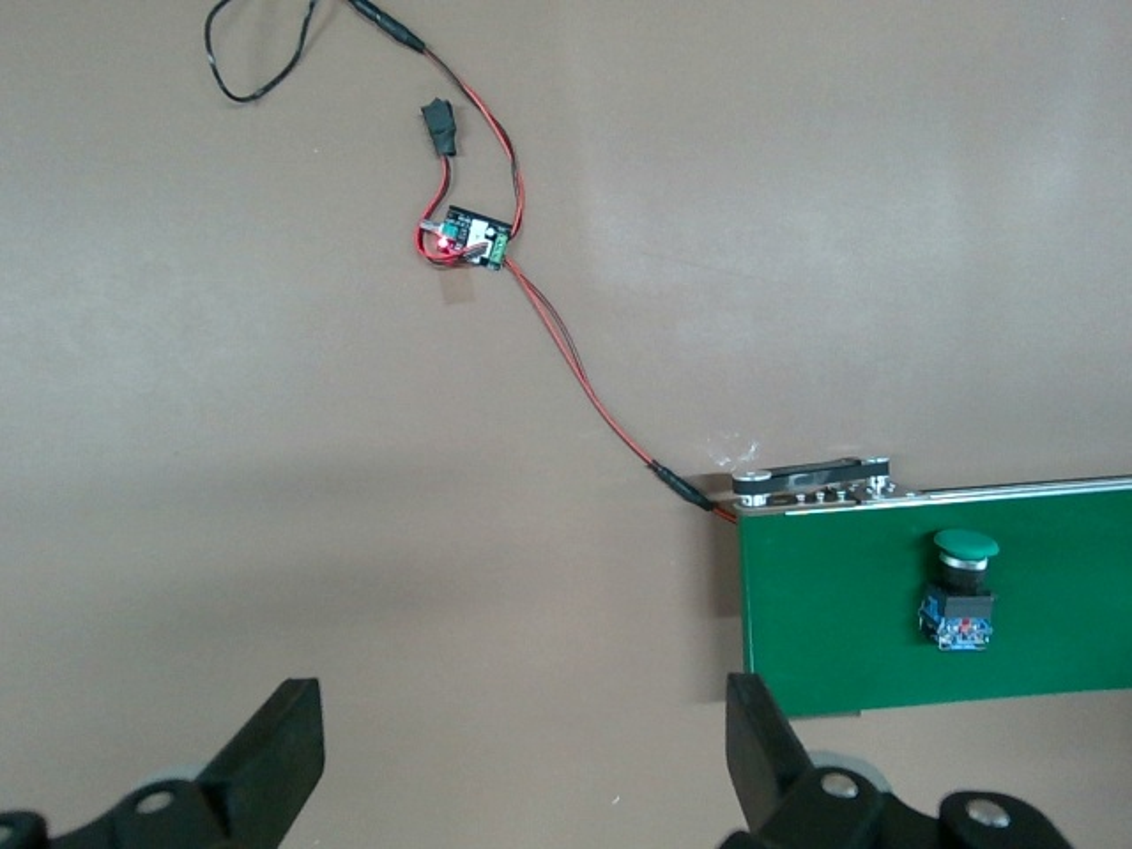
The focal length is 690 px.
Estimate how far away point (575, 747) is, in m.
0.56
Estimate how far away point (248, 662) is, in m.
0.54
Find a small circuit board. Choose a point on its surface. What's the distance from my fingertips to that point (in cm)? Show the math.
Where the fingertips would meet: at (528, 691), depth ≈ 16.4 cm
Small circuit board: at (466, 229), depth ≈ 50.2 cm
Ahead = object depth − fingertip depth = 50.2 − 16.4 = 33.8 cm
Right of the fingertips ≈ -6.7 cm
Down from the fingertips ≈ -21.1 cm
Distance = √(ahead² + right² + down²) = √(33.8² + (-6.7)² + (-21.1)²) = 40.4 cm
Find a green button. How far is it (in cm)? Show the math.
Pixel: (961, 543)
Opposite edges: (938, 544), (998, 544)
Size in pixels = 998 − 938 = 60 px
Physical size ≈ 4.1 cm
Distance from the camera = focal length × physical size ÷ size in pixels = 690 × 4.1 ÷ 60 = 47.1 cm
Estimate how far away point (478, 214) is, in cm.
50.2
